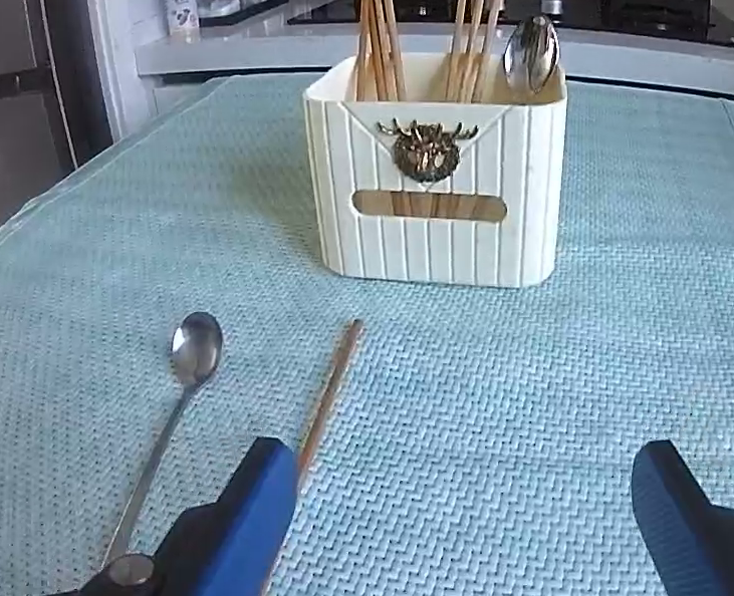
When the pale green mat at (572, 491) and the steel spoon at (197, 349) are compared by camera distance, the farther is the steel spoon.
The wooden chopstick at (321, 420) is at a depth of 0.308 m.
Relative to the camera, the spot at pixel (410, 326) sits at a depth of 0.364 m.
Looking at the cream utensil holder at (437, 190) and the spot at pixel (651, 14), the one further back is the spot at pixel (651, 14).
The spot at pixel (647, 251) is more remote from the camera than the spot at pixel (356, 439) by 0.100 m.
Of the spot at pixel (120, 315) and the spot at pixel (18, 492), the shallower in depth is the spot at pixel (18, 492).
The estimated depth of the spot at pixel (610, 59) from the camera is 0.712 m.
